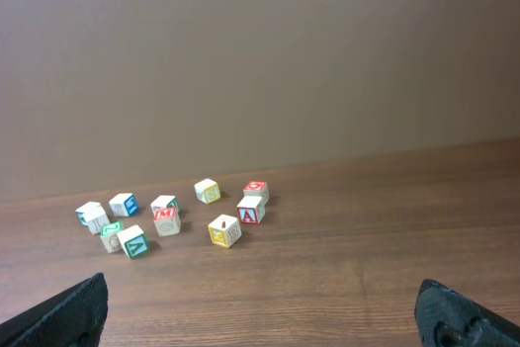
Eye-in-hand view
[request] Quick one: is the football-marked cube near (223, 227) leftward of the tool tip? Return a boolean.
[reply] True
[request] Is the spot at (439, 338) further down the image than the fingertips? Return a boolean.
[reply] True
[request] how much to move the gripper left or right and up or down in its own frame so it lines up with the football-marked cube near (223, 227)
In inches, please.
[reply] 2.0 inches left, 6.4 inches down
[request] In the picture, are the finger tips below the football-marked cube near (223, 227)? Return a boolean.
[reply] True
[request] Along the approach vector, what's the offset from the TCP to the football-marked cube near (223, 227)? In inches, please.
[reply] 11.1 inches
